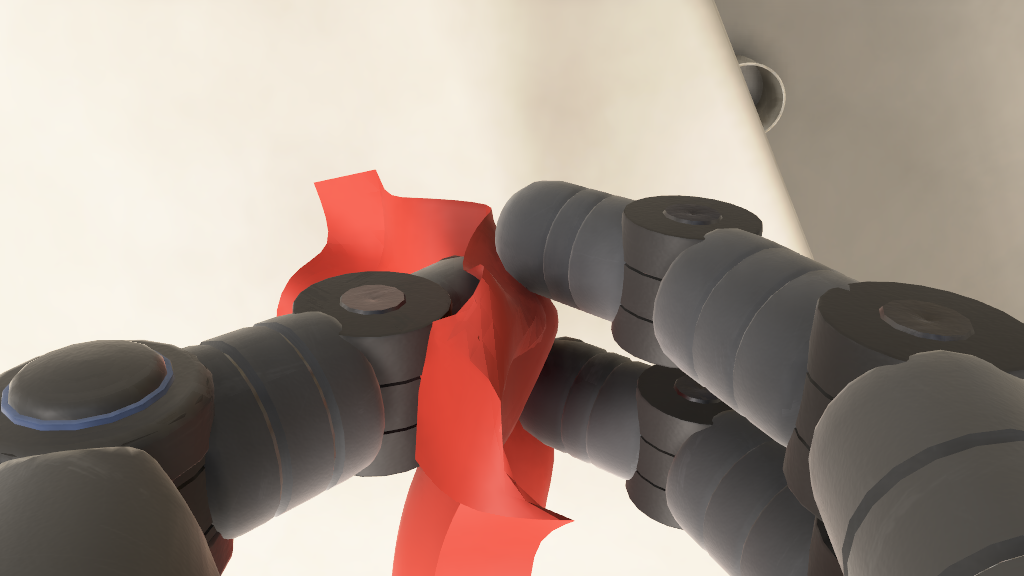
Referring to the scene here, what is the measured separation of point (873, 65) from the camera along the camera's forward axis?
3.354 ft

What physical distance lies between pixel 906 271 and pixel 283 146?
105.6 cm

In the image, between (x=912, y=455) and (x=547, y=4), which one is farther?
(x=547, y=4)

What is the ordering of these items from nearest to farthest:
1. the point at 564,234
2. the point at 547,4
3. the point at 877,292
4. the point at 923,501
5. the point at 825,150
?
the point at 923,501 < the point at 877,292 < the point at 564,234 < the point at 547,4 < the point at 825,150

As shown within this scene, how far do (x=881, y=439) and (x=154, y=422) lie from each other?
0.247 feet

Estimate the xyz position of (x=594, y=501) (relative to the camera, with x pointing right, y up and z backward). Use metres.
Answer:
(0.035, -0.092, -0.347)

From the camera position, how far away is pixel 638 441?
0.445ft

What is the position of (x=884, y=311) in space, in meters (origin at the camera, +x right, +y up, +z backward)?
(0.042, -0.003, -0.091)

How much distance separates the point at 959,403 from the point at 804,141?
42.16 inches

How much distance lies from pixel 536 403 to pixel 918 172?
1088 mm

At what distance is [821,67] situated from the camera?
40.42 inches

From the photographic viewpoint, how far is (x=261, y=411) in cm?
10.2

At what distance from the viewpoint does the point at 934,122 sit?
1.047 metres

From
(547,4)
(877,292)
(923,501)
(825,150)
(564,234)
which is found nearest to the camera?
(923,501)

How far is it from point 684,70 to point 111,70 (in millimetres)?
198

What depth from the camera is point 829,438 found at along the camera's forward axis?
82 mm

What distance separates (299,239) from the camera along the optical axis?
304 millimetres

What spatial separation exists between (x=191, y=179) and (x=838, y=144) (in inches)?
37.64

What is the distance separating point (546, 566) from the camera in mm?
363

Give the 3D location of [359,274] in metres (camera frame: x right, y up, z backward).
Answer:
(-0.025, 0.002, -0.133)

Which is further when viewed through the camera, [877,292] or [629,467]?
[629,467]

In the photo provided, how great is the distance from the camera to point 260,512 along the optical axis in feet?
0.341

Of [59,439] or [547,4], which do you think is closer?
[59,439]
